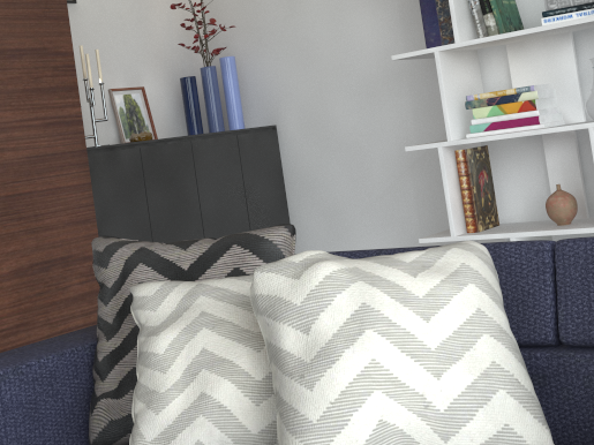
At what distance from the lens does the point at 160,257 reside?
1.98 m

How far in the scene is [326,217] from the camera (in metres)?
4.63

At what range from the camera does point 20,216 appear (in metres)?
3.58

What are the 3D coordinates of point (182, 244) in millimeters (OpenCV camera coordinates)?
(-219, 41, 1990)

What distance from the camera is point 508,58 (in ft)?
12.8

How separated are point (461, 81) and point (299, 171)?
1064 mm

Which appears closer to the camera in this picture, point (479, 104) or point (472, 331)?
point (472, 331)

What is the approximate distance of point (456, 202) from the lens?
3.88 m

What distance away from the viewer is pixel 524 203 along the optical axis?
4.00 m

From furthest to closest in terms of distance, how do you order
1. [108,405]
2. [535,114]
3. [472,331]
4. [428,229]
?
[428,229] → [535,114] → [108,405] → [472,331]

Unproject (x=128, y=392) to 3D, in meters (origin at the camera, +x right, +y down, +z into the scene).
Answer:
(-0.30, 0.30, 1.90)

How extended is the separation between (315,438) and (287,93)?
3.33 metres

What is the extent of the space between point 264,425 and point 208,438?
0.29 ft

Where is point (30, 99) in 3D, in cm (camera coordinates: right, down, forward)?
(-95, -44, 363)

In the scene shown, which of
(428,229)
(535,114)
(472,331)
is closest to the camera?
(472,331)

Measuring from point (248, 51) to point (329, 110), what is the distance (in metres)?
0.55

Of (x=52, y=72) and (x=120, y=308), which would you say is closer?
(x=120, y=308)

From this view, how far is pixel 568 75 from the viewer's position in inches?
148

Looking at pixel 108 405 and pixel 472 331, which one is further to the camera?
pixel 108 405

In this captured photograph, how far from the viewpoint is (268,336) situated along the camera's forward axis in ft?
5.21

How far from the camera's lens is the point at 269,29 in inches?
184

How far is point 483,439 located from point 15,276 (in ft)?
7.94

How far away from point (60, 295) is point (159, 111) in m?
1.27
